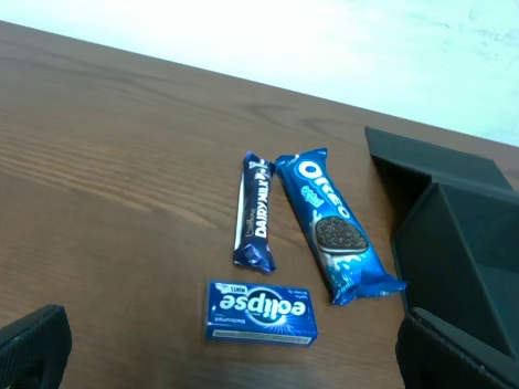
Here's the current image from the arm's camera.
Would translating the gripper in the image's +x direction increase its horizontal distance from the blue Eclipse box located at (256, 313)? Answer: No.
As the image shows it, is the blue Eclipse box located at (256, 313) left or right of the blue Oreo packet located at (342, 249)? Answer: left
Would the fingertips move past the blue Eclipse box located at (256, 313) with the gripper advancing 0.23 m? Answer: Yes.
